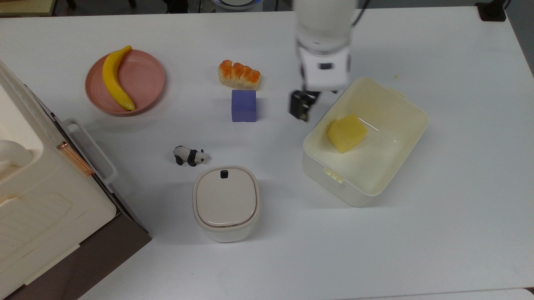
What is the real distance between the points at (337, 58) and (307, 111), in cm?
16.7
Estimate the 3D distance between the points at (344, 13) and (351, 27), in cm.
5.7
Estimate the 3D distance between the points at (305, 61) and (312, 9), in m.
0.094
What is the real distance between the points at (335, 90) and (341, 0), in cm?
14.0
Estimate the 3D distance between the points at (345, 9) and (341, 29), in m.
0.035
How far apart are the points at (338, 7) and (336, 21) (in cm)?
2.2
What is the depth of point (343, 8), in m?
0.484
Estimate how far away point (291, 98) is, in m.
0.676
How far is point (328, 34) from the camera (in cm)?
52.5
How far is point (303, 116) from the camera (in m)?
0.742
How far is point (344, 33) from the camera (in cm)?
53.7
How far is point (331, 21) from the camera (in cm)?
49.9
